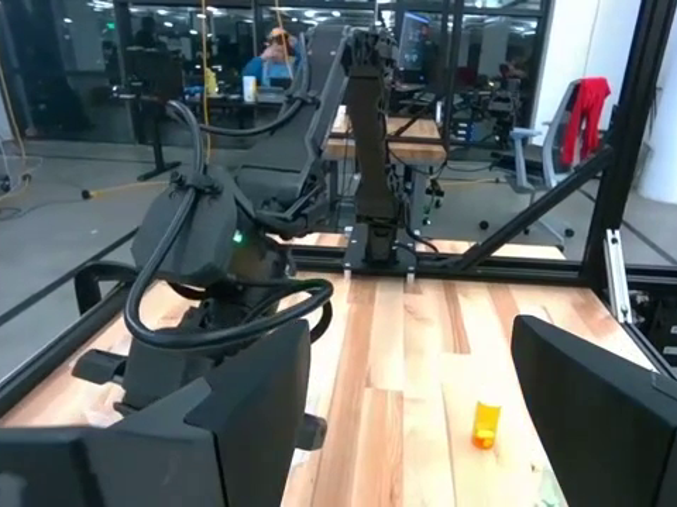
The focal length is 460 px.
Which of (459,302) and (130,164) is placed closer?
(459,302)

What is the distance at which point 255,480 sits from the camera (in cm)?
7.3

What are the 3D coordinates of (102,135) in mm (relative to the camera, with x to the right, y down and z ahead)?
(-2430, -1214, 4864)

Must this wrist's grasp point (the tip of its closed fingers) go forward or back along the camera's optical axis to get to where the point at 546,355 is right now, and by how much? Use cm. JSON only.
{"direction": "back", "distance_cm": 2.3}

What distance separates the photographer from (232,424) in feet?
0.21

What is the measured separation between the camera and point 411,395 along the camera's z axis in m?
0.51

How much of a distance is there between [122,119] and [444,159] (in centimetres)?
393.8

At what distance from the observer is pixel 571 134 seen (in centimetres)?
294.2

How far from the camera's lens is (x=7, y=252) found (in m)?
2.89

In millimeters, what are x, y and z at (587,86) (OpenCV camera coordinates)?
(1572, -1055, 2782)

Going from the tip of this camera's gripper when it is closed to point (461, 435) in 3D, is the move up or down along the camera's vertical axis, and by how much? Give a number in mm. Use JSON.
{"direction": "down", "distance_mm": 166}

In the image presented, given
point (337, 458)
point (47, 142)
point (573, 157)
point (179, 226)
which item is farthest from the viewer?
point (47, 142)

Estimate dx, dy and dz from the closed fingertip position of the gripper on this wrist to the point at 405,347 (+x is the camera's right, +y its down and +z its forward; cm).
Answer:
(7.2, 10.4, 49.0)

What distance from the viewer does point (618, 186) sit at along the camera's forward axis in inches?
27.31

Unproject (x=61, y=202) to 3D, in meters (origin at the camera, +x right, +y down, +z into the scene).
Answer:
(-2.205, -0.409, 3.772)

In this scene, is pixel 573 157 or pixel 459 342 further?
pixel 573 157

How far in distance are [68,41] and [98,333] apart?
16.372ft

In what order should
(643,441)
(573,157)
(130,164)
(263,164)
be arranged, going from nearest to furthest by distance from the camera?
(643,441) < (263,164) < (573,157) < (130,164)

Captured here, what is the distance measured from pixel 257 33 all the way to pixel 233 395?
4.50m

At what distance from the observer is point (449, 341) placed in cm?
61.3

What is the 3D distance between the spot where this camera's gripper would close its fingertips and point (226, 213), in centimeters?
21.0

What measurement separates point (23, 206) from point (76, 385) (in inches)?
149.42

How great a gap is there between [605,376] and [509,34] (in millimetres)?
4779

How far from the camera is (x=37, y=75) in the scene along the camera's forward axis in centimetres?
465.6

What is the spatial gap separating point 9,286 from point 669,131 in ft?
16.74

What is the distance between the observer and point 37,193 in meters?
3.86

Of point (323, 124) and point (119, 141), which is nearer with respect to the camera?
point (323, 124)
